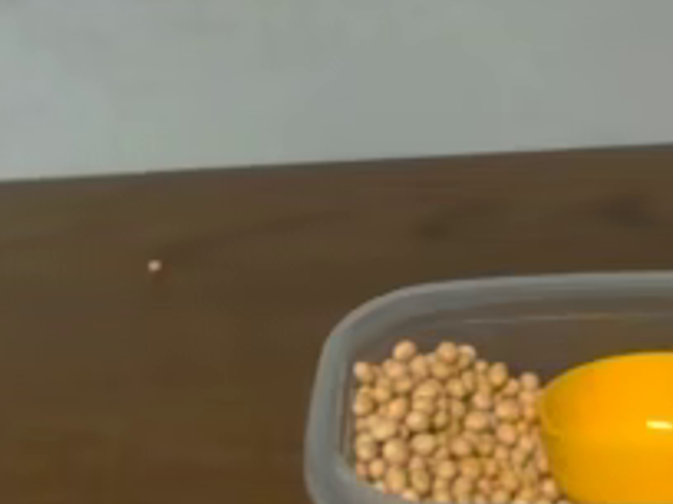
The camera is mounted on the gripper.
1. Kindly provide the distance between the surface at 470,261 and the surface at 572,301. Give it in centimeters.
About 17.0 centimeters, straight-line.
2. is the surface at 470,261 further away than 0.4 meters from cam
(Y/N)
Y
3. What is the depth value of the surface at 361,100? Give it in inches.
It's about 24.0 inches away.
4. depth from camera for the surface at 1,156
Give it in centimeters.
Maybe 63.8 centimeters.
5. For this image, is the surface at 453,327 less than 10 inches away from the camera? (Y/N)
N
